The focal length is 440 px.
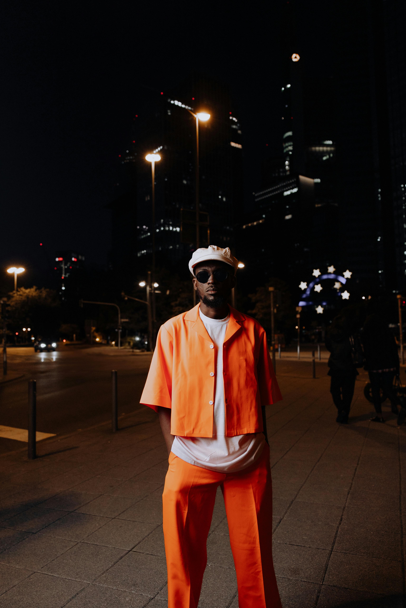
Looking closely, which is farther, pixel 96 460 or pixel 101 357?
pixel 101 357

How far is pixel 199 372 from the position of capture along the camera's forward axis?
204 cm

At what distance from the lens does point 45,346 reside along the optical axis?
45.6 metres

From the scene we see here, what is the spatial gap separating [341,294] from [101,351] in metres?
23.6

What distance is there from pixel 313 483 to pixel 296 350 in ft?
120

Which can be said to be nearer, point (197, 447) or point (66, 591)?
point (197, 447)

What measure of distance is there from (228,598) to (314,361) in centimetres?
1343

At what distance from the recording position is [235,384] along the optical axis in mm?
2050

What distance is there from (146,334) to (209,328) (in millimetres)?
50241

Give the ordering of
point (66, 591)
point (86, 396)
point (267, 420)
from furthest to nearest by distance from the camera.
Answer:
point (86, 396), point (267, 420), point (66, 591)

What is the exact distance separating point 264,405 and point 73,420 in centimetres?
759

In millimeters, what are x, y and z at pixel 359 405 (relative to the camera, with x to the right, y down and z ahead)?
(3344, 2179, 9411)

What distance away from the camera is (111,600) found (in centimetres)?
259

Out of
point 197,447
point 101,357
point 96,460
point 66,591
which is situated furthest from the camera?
point 101,357

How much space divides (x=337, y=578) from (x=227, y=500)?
133 cm

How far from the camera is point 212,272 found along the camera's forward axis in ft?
7.09

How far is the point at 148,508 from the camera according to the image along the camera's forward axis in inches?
157

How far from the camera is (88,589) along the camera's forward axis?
8.89 feet

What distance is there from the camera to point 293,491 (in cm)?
435

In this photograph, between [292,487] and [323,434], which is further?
[323,434]

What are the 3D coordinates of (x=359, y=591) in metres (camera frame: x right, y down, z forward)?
(0.94, 1.72, 2.65)

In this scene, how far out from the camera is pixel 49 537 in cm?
342

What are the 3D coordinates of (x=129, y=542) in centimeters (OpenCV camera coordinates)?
(-55, 180, 331)
